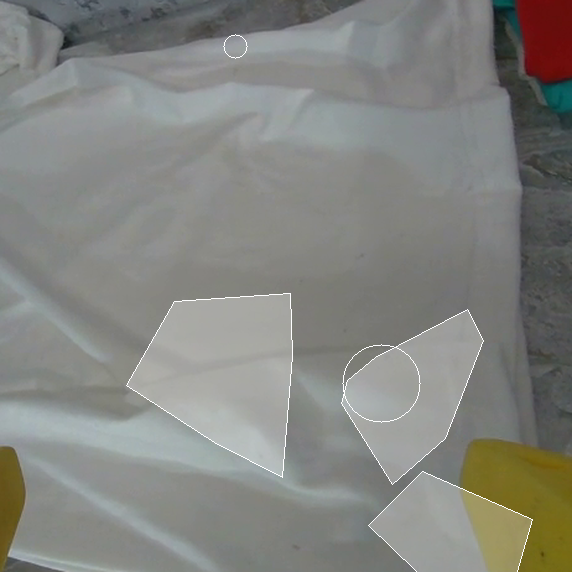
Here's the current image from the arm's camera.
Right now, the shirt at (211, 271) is 19.5 cm from the gripper tips.
